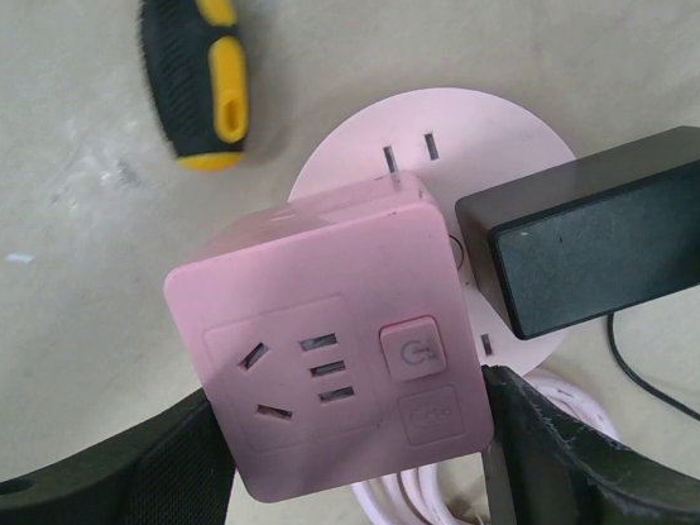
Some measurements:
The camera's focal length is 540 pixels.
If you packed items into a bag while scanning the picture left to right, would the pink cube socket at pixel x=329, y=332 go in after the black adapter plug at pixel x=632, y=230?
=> no
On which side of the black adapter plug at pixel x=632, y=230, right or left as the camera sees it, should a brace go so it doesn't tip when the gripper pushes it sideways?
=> right
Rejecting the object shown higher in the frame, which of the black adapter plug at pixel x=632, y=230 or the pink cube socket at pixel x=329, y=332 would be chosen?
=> the pink cube socket
